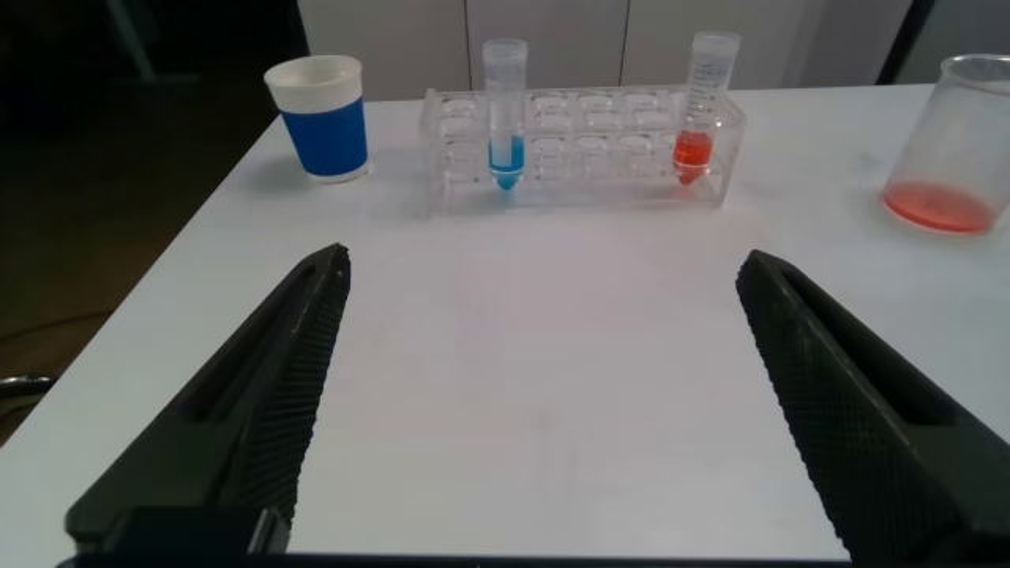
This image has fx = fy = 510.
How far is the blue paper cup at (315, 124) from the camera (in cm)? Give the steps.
Actual size ≈ 10.8 cm
Endpoints: (311, 57), (320, 182)
Size in pixels = √((320 - 311)² + (182 - 57)²) = 125 px
Distance = focal length · actual size / size in pixels = 510 · 10.8 / 125 = 44.1 cm
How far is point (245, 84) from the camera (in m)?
2.82
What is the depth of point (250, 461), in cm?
7.1
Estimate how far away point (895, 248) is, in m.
0.36
